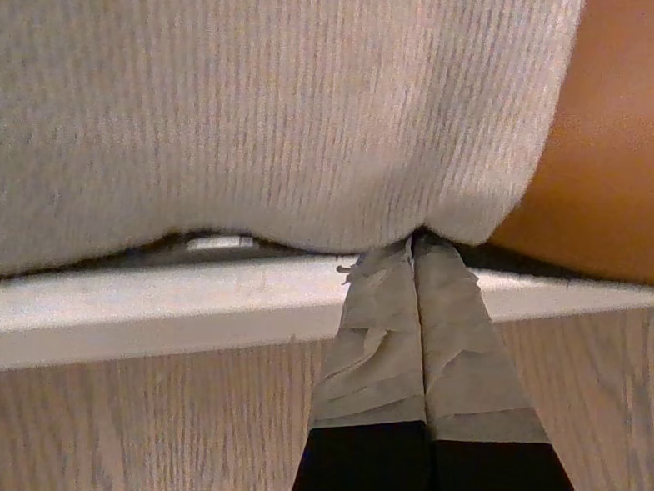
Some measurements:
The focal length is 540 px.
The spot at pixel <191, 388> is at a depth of 25.6 cm.
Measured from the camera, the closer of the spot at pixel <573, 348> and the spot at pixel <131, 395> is the spot at pixel <131, 395>.
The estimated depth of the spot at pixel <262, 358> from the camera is 26.3 cm.
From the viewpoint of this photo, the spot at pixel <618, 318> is 29.8 cm away.
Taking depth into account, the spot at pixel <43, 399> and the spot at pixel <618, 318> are 29.9 cm apart.
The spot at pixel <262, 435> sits 26.1 cm from the camera.
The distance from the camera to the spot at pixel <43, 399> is 24.5 cm.
